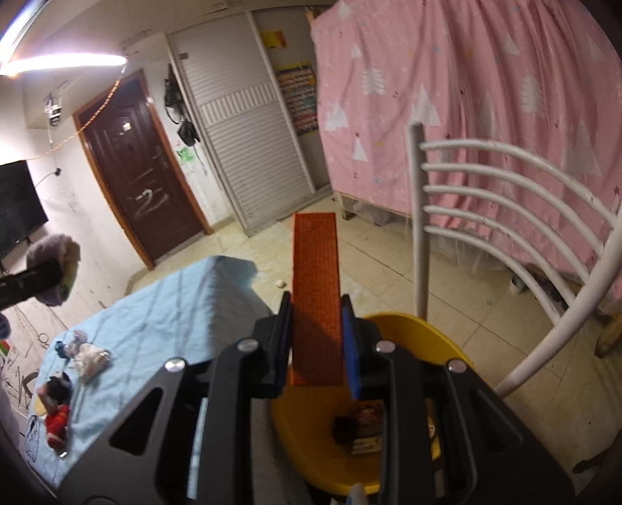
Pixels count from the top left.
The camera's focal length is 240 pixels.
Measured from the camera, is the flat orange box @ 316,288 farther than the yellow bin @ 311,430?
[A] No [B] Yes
A
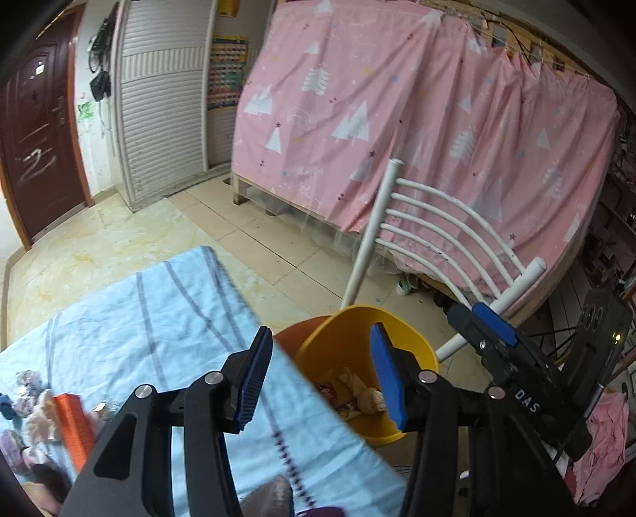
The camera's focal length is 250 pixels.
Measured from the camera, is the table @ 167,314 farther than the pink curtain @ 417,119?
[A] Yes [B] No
B
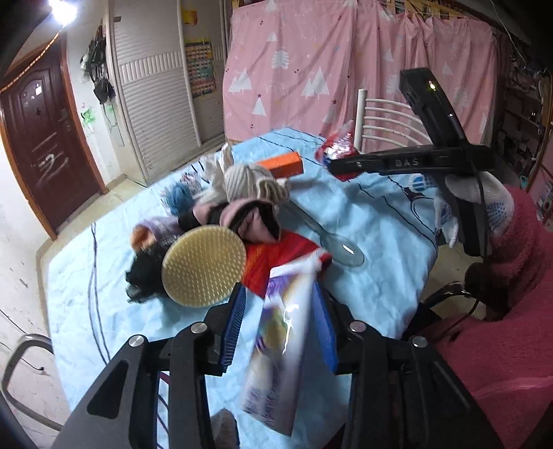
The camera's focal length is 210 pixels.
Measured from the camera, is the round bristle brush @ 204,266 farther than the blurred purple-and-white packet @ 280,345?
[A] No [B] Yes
B
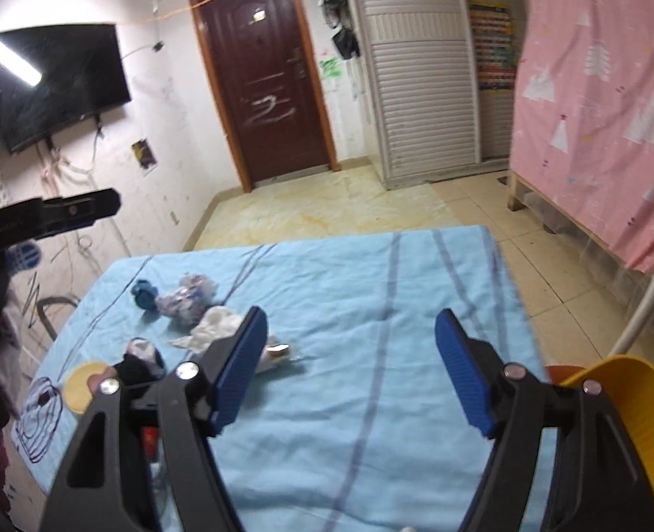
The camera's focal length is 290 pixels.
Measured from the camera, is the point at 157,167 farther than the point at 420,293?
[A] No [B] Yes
B
